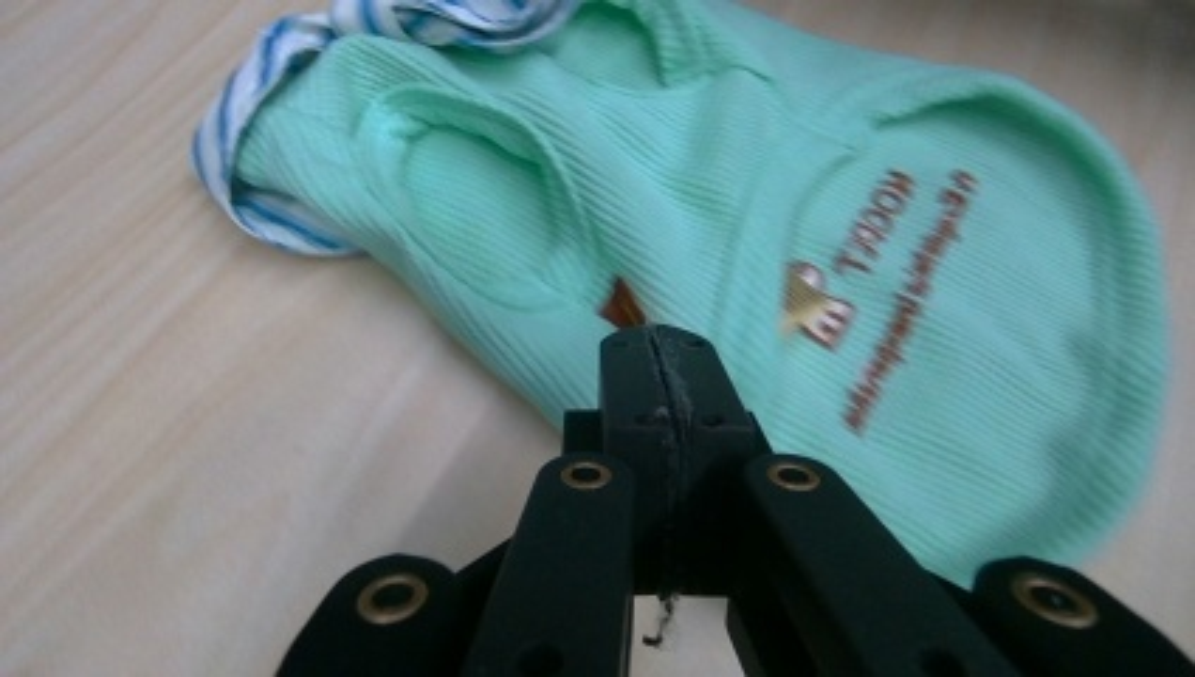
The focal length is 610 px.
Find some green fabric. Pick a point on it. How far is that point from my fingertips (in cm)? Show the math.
Where the fingertips would meet: pixel (649, 379), depth: about 11.4 cm
Green fabric: pixel (691, 153), depth: about 17.7 cm
Ahead = object depth - fingertip depth = 17.7 - 11.4 = 6.3 cm
Right of the fingertips: about 1.8 cm
Down from the fingertips: about -6.1 cm
Total distance = sqrt(ahead^2 + right^2 + down^2) = sqrt(6.3^2 + 1.8^2 + (-6.1)^2) = 9.0 cm
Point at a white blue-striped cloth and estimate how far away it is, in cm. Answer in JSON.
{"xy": [491, 35], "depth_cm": 17.3}
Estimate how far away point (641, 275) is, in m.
0.156
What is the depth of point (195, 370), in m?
0.151
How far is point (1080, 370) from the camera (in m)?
0.167
